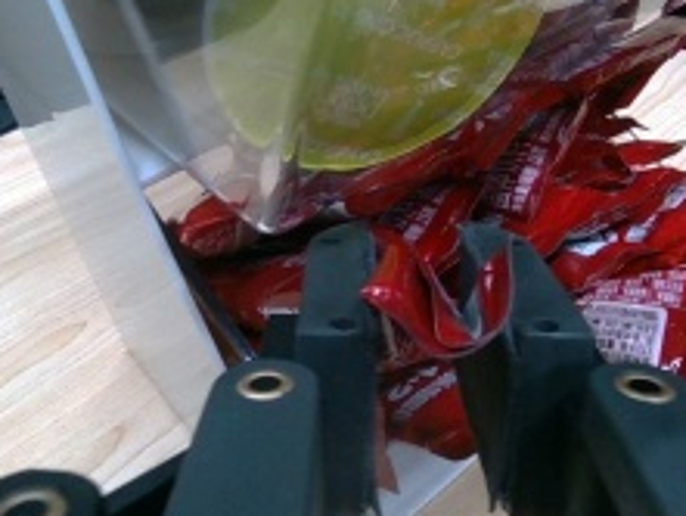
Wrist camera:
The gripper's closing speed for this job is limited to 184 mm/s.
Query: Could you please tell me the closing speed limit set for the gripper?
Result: The gripper's closing speed is limited to 184 mm/s.
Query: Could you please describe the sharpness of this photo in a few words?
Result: Somewhat soft and slightly blurry.
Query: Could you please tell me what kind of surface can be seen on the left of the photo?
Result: It is a light-coloured surface with a wood-grain look.
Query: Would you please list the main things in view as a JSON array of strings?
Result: ["dark gripper jaws", "shiny red packets", "clear plastic container", "yellow-green rounded shape", "light wood-grain surface"]
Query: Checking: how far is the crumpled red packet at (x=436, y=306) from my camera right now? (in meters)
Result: approx. 0.09m
